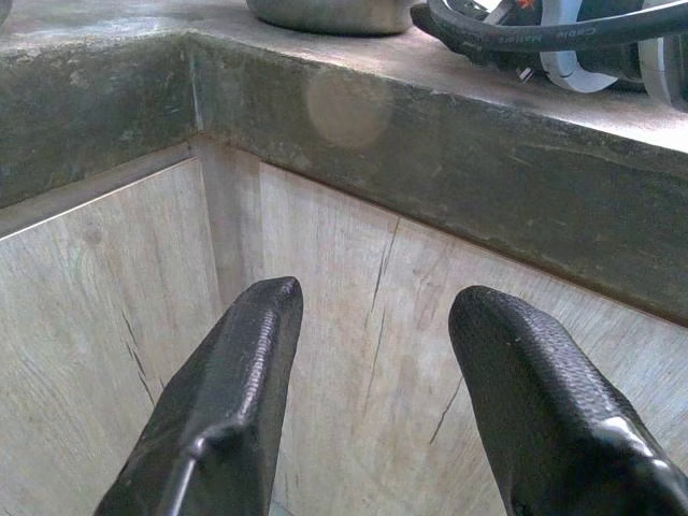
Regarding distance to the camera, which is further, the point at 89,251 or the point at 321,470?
the point at 321,470

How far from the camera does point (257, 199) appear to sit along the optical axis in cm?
37.9

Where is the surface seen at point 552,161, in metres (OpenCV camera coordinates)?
(0.100, -0.047, 0.213)

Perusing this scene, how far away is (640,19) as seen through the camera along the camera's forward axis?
14.8 cm

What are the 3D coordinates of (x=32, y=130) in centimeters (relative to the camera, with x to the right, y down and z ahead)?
(-17.8, -7.2, 24.7)

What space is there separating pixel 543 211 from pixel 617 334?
10.0 centimetres

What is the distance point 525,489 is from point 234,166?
1.085 ft

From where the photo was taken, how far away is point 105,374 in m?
0.375

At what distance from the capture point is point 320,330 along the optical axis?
43.9 centimetres

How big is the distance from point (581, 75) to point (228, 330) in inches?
9.13

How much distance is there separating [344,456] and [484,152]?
0.450m

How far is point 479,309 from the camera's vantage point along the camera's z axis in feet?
0.289

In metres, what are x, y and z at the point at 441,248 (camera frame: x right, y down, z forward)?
(0.065, -0.006, 0.302)

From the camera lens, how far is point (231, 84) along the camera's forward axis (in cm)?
30.5

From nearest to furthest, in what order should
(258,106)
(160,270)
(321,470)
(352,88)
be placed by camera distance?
(352,88)
(258,106)
(160,270)
(321,470)

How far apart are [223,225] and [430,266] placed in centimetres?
20.1

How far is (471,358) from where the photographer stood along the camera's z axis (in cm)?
8.9

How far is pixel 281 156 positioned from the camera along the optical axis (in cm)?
31.5

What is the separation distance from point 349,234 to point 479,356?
26.5 cm

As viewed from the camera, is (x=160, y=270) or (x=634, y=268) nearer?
(x=634, y=268)

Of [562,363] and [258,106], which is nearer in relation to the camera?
[562,363]

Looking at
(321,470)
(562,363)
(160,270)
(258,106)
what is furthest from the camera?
(321,470)

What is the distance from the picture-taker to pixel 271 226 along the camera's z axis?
39.6cm
